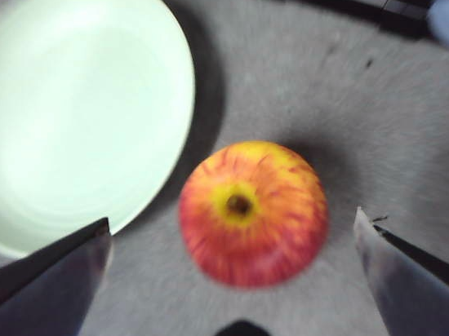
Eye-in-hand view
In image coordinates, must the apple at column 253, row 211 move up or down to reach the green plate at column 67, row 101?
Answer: up
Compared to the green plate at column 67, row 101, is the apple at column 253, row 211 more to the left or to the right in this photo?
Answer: right
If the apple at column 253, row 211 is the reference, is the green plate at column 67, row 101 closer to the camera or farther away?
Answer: farther
